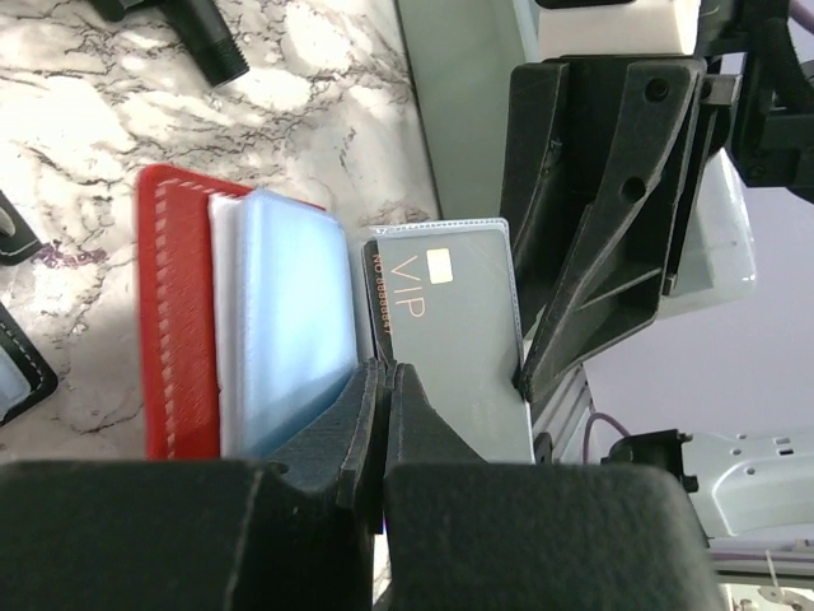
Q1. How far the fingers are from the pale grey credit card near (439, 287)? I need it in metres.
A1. 0.035m

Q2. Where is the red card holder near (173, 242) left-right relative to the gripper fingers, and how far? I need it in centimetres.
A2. Left by 4.1cm

